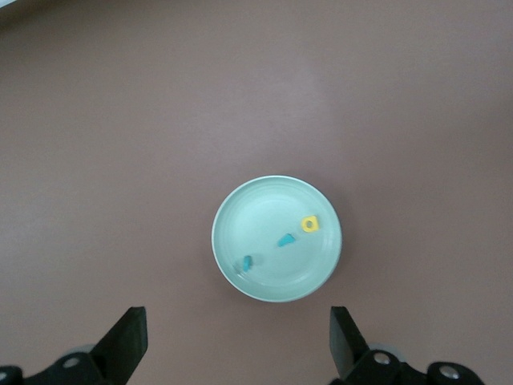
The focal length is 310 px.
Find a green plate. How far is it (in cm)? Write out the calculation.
Position in the image: (269, 253)
Endpoints: (215, 259), (337, 218)
Apparent size = √((337 − 215)² + (259 − 218)²) = 129 px
Actual size ≈ 19.7 cm
Distance = focal length × actual size ÷ apparent size = 310 × 19.7 ÷ 129 = 47.3 cm
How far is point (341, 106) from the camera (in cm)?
47.8
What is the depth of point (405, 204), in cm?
48.6
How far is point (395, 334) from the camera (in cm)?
50.5
